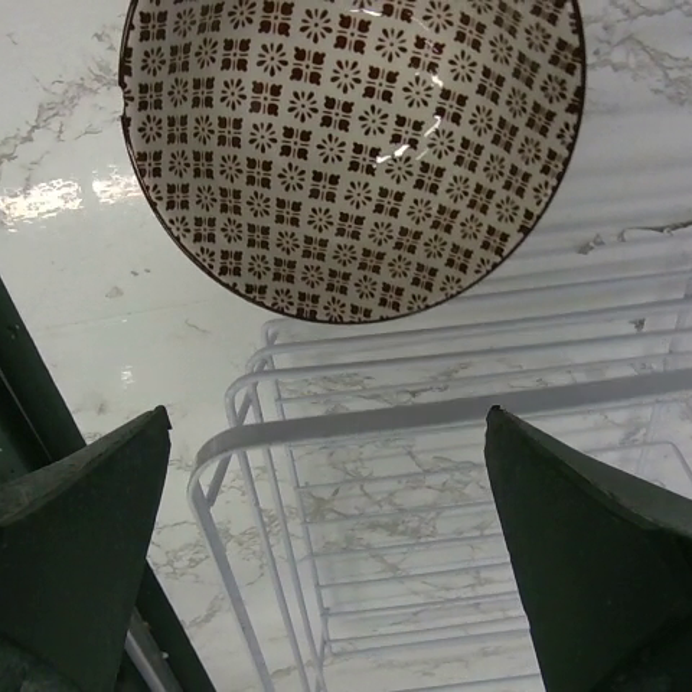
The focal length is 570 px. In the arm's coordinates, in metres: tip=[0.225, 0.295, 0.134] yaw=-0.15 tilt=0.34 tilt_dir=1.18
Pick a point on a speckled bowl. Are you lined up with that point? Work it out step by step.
Speckled bowl: at (349, 157)
Spot straight below the gripper: (302, 253)
Offset right in the image ≈ 0.016 m
Offset up in the image ≈ 0.051 m
Image right, in the arm's axes = (cos(yaw), sin(yaw)) = (cos(-0.15), sin(-0.15)) = (0.989, -0.149)
Image up, in the arm's axes = (-sin(yaw), cos(yaw)) = (0.149, 0.989)
Move = offset right × image right + offset up × image up = 0.016 × (0.989, -0.149) + 0.051 × (0.149, 0.989) = (0.023, 0.048) m
Goal = tip + move = (0.225, 0.295) + (0.023, 0.048) = (0.248, 0.343) m
Length of the move = √(0.023² + 0.048²) = 0.053 m
Lined up (within 0.02 m)? 0.053 ≥ 0.02, so no
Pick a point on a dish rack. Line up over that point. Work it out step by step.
Dish rack: at (649, 353)
Spot straight below the gripper: (302, 253)
Offset right in the image ≈ 0.184 m
Offset up in the image ≈ -0.063 m
Image right, in the arm's axes = (cos(yaw), sin(yaw)) = (cos(-0.15), sin(-0.15)) = (0.989, -0.149)
Image up, in the arm's axes = (-sin(yaw), cos(yaw)) = (0.149, 0.989)
Move = offset right × image right + offset up × image up = 0.184 × (0.989, -0.149) + (-0.063) × (0.149, 0.989) = (0.173, -0.090) m
Goal = tip + move = (0.225, 0.295) + (0.173, -0.090) = (0.398, 0.205) m
Length of the move = √(0.173² + (-0.090)²) = 0.195 m
Lined up already (within 0.02 m)? 0.195 ≥ 0.02, so no
